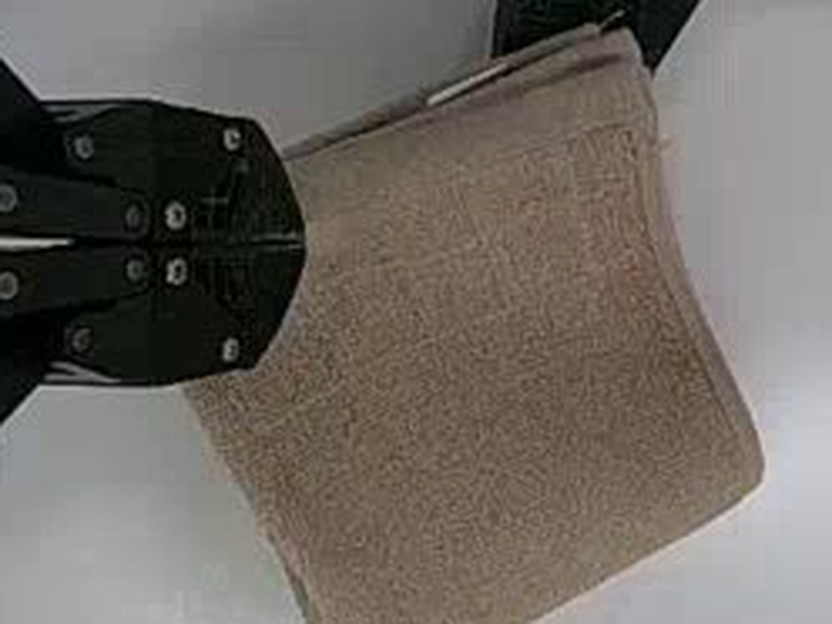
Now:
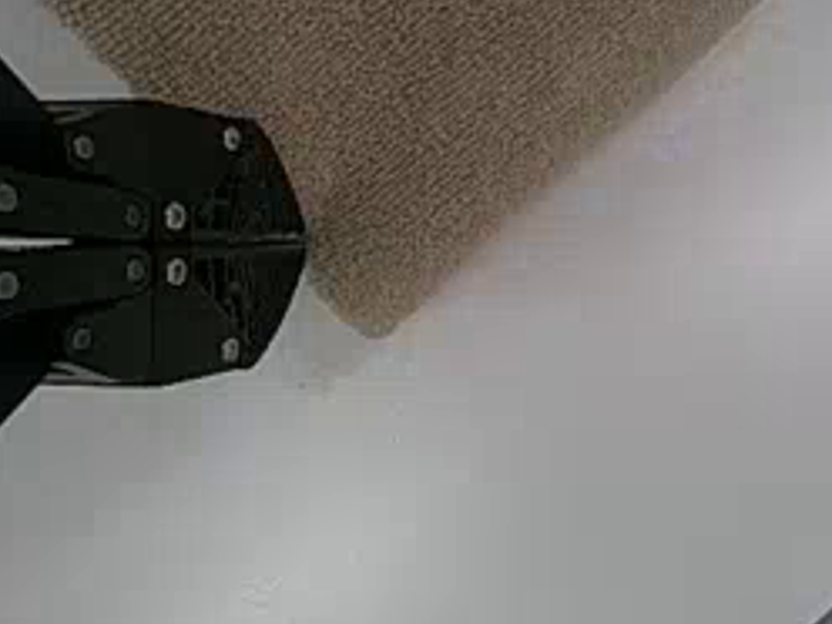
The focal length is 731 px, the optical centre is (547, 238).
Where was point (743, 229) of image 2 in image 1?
[704, 612]
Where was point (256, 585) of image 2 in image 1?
out of view
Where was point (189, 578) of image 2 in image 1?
out of view
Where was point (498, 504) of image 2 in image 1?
out of view
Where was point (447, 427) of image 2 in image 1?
out of view
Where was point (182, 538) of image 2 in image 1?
out of view
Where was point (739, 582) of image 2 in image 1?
out of view
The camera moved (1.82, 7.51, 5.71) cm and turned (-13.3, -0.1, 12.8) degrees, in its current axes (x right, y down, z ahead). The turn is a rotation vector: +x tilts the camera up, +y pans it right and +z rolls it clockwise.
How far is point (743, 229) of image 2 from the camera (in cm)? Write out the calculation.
Match in image 1: (704, 612)
Lens distortion: small
Corrected for the turn = (704, 612) rotated by (13.3, 0.1, -12.8) degrees = (748, 380)
Disparity in y = 380 - 229 = 151 px
Pixels from centre = 380 - 238 = 142 px
Depth = (focal length × move down - pixels from centre × move ahead) / disparity = (731 × 7.51 - 142 × 5.71) / 151 = (5489.81 - 810.82) / 151 = 4678.99 / 151 = 31.0 cm
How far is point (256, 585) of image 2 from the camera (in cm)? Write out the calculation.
Match in image 1: out of view, so can't triangulate
Estimated depth ≈ 26.7 cm
